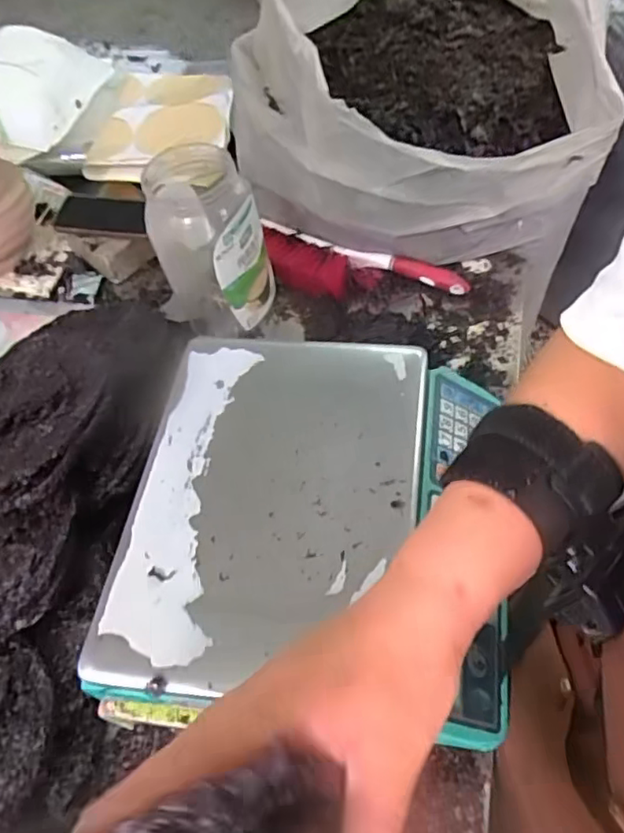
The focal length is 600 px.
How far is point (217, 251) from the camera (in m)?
0.752
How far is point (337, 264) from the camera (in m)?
0.845
